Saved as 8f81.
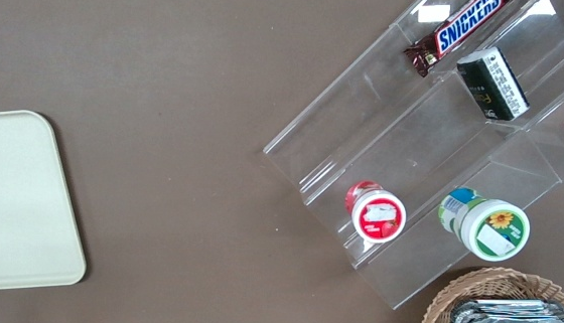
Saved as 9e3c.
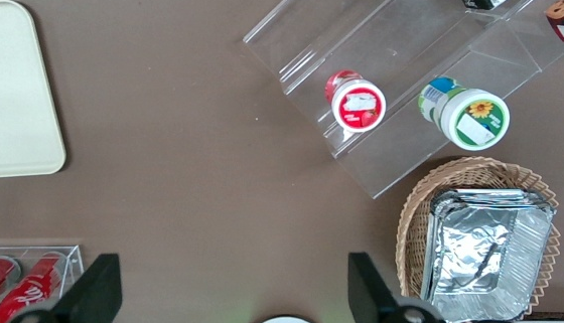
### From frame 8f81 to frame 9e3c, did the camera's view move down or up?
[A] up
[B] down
B

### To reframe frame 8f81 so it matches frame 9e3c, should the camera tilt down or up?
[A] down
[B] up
A

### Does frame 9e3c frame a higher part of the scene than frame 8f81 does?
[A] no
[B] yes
A

